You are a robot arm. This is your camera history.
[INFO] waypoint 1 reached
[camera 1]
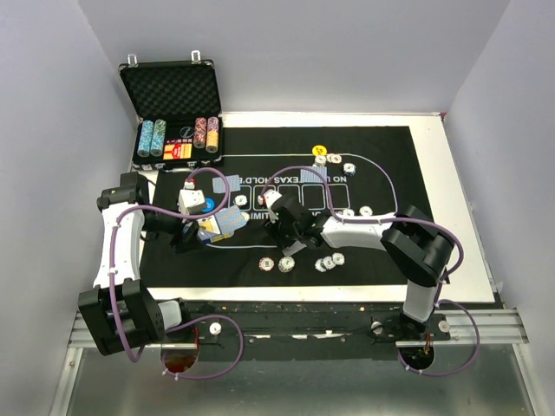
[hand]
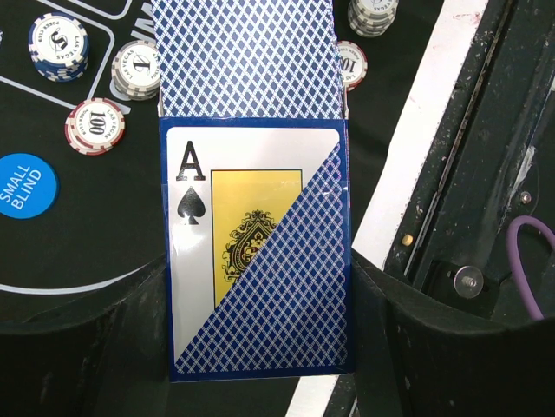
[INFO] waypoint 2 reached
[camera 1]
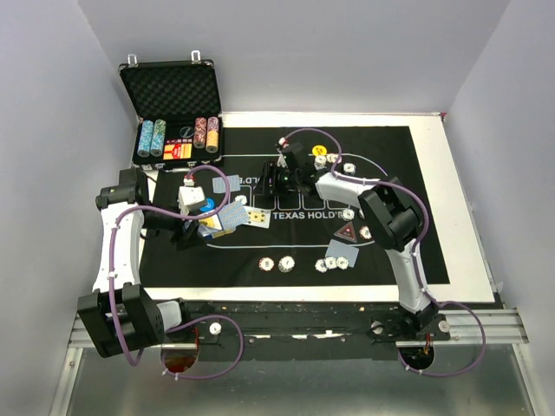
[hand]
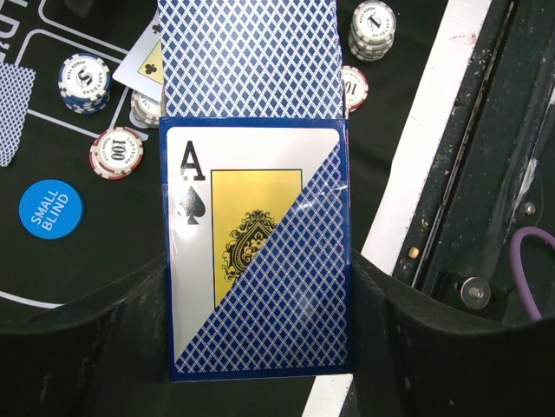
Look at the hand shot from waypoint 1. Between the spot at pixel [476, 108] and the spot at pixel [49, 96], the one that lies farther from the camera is the spot at pixel [476, 108].
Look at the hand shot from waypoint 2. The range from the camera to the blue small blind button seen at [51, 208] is 284 millimeters.
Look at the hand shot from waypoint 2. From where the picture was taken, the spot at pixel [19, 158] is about 285 millimeters away.
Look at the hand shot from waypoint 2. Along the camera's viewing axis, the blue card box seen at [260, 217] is 113 millimeters out.
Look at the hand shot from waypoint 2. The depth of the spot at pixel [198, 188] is 111 millimeters.
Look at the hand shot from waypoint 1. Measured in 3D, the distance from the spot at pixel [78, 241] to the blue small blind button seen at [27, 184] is 57 millimeters.
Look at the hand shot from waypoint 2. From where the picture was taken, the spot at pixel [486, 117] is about 332 millimeters away.
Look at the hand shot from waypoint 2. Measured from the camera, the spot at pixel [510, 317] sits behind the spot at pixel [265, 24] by 208 millimeters.
